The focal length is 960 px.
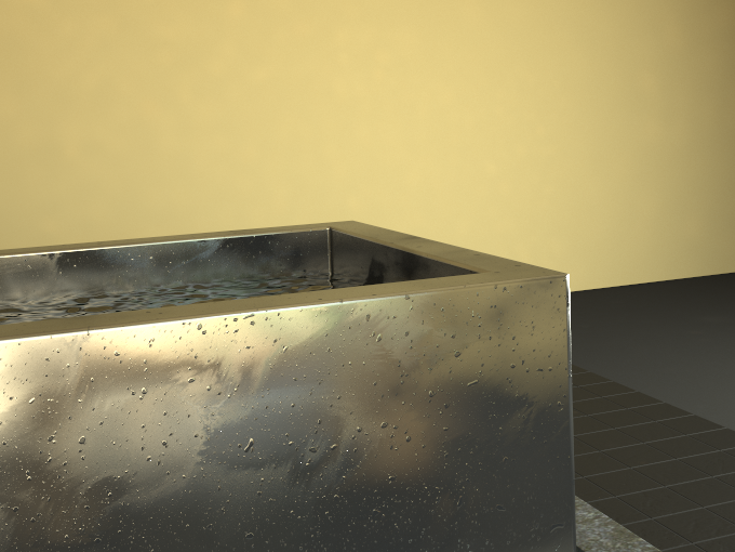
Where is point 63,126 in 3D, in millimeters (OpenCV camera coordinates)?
(-1405, -692, 4402)

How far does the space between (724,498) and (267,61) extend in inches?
121

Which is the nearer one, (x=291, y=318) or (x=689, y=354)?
(x=291, y=318)

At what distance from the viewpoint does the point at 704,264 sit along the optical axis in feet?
18.7

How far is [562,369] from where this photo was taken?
5.02 ft

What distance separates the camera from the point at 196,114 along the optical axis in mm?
4595

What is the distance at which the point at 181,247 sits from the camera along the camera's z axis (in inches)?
89.5

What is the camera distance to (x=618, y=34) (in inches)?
209

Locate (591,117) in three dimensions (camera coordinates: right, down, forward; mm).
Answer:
(1257, -887, 5325)

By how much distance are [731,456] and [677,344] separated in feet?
4.50

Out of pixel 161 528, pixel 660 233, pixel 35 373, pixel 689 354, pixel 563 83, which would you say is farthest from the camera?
pixel 660 233

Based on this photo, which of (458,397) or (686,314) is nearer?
(458,397)

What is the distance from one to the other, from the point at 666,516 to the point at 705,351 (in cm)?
173

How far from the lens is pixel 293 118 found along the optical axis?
4757 mm

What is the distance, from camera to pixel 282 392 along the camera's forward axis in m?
1.38

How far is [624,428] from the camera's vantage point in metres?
3.07

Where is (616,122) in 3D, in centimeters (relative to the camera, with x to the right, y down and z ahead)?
(141, -87, 538)

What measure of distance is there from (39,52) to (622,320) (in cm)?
300

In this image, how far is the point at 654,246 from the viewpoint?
18.3 feet

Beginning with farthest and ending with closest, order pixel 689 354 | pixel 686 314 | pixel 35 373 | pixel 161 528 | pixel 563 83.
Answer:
pixel 563 83 > pixel 686 314 > pixel 689 354 > pixel 161 528 > pixel 35 373

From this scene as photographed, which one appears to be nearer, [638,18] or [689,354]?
[689,354]

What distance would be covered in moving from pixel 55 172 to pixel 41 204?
0.52 ft

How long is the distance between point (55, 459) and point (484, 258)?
2.66 ft
